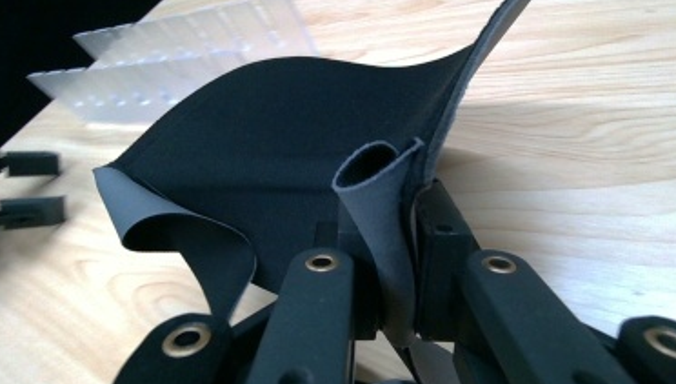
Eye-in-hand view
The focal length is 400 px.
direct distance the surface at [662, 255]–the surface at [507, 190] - 6.5 cm
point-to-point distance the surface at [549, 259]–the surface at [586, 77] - 11.4 cm
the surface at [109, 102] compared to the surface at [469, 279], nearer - The surface at [469, 279]
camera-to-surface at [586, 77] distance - 21.0 cm
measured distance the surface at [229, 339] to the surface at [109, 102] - 38.8 cm
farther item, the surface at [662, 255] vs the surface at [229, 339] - The surface at [662, 255]
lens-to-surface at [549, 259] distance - 16.2 cm
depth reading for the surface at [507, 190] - 18.8 cm
